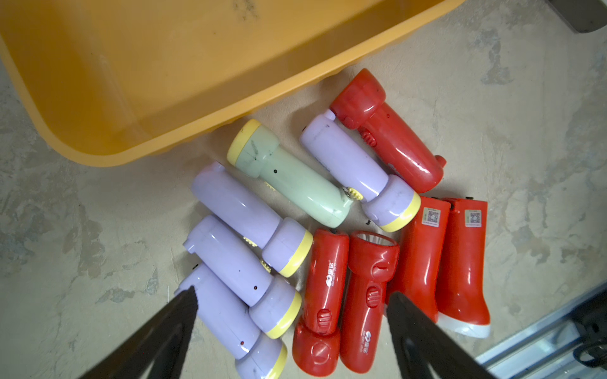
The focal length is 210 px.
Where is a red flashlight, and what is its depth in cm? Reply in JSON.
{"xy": [359, 107], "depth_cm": 18.6}
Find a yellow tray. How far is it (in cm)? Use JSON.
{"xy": [131, 75], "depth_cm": 21.3}
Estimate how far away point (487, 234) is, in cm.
23.0
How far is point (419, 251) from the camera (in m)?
0.196
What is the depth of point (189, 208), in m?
0.223
